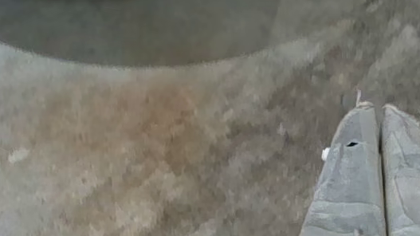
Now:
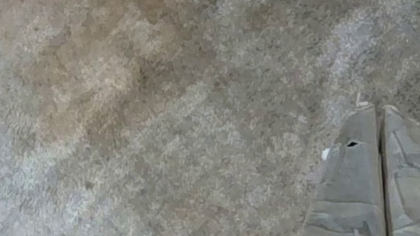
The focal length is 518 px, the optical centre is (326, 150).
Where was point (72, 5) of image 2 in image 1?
[116, 163]
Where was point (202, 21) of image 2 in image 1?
[216, 174]
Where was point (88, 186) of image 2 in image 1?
out of view
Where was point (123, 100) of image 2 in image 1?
[147, 235]
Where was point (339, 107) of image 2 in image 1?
out of view
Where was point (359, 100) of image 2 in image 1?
hidden
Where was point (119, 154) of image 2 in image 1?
out of view
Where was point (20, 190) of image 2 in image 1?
out of view
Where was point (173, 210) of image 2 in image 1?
out of view
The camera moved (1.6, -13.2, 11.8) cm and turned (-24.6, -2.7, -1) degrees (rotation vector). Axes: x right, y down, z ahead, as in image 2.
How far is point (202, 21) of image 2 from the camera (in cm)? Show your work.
In image 1: (216, 174)
Lens distortion: small
Corrected for the turn = (216, 174) rotated by (24.6, 2.7, 1) degrees = (236, -60)
Parallax in y = -60 - 21 = -81 px
Pixels from centre = -60 - 150 = -210 px
Depth = (focal length × move down - pixels from centre × move ahead) / parallax = (518 × (-13.2) - (-210) × 11.8) / (-81) = (-6837.6 - (-2478)) / (-81) = -4359.6 / (-81) = 53.8 cm
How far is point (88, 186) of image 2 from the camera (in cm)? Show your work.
In image 1: out of view, so can't triangulate
Depth ≈ 55.6 cm
